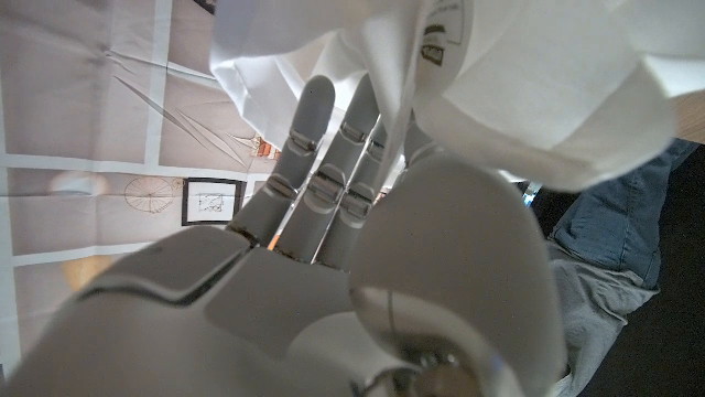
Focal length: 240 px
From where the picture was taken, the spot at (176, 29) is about 36.3cm away.
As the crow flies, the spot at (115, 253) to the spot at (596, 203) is 119.9cm.
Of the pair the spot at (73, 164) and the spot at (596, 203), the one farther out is the spot at (596, 203).
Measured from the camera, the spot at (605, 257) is 72.2cm away.
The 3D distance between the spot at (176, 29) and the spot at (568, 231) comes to 109.9cm.
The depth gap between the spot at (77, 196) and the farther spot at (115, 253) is 6.1cm.
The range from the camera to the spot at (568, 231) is 79.7cm.
